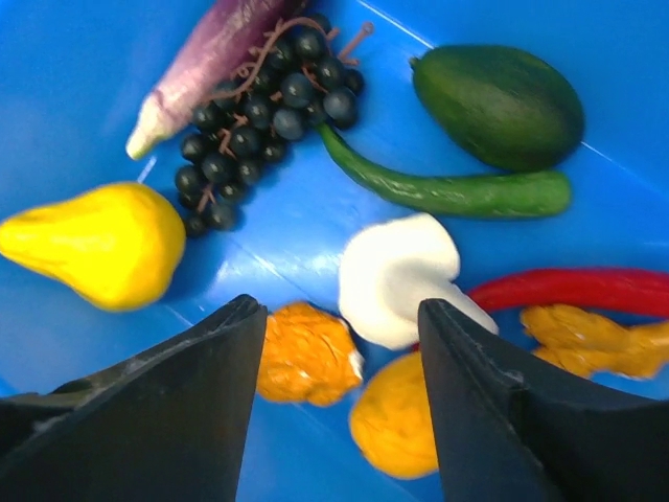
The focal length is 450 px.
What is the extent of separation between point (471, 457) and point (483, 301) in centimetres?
17.6

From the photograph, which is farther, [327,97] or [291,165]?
[291,165]

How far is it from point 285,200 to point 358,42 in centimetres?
11.1

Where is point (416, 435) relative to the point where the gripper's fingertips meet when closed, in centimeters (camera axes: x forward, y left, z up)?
(7.4, -3.9, -7.4)

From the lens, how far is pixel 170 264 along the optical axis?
262 mm

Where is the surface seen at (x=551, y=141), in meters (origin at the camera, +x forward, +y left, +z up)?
(0.227, -0.111, 0.056)

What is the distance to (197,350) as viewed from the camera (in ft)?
0.31

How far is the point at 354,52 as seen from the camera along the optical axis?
286mm

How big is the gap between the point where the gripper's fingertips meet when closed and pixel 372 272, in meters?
0.12

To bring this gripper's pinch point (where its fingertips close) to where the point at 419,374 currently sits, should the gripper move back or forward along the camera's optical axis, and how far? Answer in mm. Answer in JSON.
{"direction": "forward", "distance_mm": 87}

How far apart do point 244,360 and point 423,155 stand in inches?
7.77

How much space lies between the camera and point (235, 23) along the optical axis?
0.850 ft

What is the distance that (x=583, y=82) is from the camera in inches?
9.03

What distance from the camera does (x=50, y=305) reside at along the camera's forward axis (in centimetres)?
25.0

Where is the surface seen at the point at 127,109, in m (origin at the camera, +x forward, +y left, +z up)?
(0.270, 0.124, 0.084)

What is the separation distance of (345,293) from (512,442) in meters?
0.20

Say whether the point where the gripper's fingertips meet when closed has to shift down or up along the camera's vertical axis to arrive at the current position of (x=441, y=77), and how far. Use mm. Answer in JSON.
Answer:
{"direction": "up", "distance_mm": 111}

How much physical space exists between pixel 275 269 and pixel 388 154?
103 millimetres

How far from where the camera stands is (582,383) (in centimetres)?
7.6

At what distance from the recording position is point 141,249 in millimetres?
247

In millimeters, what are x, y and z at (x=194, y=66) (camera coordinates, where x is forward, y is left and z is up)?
(267, 82, 109)

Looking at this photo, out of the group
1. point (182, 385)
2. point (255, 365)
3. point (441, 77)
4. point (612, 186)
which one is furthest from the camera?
point (612, 186)

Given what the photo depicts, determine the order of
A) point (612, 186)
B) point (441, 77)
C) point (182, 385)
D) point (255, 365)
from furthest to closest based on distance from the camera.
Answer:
1. point (612, 186)
2. point (441, 77)
3. point (255, 365)
4. point (182, 385)

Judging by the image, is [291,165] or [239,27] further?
[291,165]

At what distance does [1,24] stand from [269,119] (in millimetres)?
127

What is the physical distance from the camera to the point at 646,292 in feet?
0.76

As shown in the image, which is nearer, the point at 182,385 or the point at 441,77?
the point at 182,385
